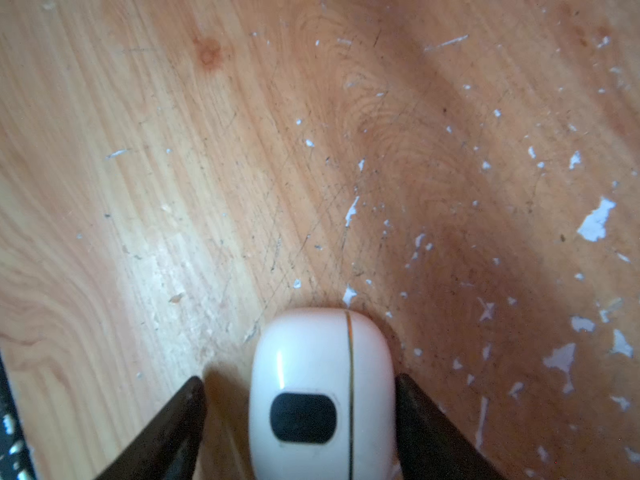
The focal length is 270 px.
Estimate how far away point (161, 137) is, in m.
0.113
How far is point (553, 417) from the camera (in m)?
0.099
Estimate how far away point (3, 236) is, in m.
0.107
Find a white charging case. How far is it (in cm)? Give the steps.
Position in the image: (323, 377)
Edge pixels: (250, 396), (394, 396)
Size in pixels = 394 - 250 = 144 px
Actual size: about 4.5 cm
Distance = focal length * actual size / size in pixels = 270 * 4.5 / 144 = 8.4 cm
